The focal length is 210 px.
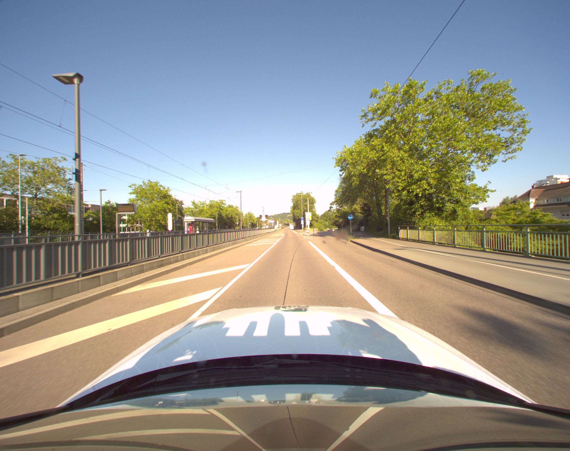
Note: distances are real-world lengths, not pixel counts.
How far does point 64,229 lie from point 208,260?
103ft

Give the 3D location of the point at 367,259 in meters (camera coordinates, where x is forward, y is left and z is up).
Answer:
(10.24, -3.76, -1.65)

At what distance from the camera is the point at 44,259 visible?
4170 mm

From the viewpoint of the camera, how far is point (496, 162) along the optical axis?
17.8 meters

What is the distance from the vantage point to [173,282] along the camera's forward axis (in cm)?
604

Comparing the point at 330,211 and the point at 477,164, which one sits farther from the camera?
the point at 330,211

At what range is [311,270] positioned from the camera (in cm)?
752

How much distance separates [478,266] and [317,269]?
17.6ft

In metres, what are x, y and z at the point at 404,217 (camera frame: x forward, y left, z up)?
(20.85, -11.28, 0.63)

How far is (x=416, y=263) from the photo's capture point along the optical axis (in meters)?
8.56

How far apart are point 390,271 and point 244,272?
4966 mm

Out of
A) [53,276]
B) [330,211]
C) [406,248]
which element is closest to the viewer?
[53,276]

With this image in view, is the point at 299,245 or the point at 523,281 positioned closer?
the point at 523,281

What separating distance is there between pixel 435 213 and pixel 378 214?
2062cm

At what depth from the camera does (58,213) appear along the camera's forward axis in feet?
90.5

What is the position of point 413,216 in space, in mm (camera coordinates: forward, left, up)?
(19763, -11558, 695)

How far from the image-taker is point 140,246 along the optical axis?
6.74m

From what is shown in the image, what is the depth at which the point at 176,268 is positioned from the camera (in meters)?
7.75

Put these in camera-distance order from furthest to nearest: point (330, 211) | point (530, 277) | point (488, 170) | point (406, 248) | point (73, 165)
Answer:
point (330, 211) → point (488, 170) → point (406, 248) → point (530, 277) → point (73, 165)

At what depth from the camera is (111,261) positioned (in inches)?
225

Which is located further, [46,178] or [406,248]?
[46,178]

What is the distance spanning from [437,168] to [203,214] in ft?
225

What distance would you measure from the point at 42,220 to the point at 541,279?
139 ft
